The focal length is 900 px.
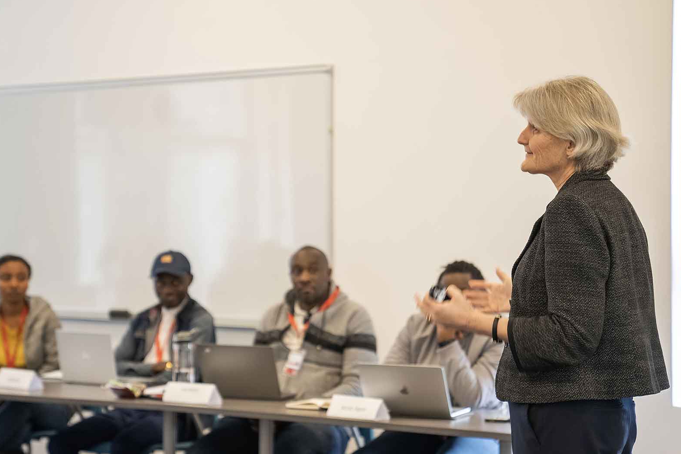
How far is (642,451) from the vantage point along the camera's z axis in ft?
12.6

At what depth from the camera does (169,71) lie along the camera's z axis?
5.06 m

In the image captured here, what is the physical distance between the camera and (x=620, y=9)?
13.1ft

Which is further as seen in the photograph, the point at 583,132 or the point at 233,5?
the point at 233,5

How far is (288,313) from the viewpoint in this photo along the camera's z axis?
4040 mm

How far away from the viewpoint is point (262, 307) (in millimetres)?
4764

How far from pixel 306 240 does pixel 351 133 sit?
23.5 inches

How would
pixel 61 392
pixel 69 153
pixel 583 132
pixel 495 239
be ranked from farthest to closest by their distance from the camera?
pixel 69 153
pixel 495 239
pixel 61 392
pixel 583 132

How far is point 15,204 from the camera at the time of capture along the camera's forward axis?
537cm

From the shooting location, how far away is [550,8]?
13.6 ft

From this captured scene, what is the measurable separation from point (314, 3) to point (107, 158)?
1.50m

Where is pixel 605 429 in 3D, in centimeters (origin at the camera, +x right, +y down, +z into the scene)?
(52, 40, 178)

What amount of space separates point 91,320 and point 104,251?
1.35ft

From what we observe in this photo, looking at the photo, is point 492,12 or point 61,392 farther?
point 492,12

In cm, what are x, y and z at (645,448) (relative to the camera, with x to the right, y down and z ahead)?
(128, 93, 382)

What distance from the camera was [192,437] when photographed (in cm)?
395

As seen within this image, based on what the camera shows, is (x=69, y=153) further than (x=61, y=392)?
Yes

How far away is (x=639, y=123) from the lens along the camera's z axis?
3.90 meters

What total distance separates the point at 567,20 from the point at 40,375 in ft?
9.56

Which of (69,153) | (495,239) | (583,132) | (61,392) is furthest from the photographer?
(69,153)

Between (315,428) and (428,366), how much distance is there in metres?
0.85

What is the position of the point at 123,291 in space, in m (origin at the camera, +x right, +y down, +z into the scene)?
(-1.23, 0.37, 5.10)

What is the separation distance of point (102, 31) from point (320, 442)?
293 cm
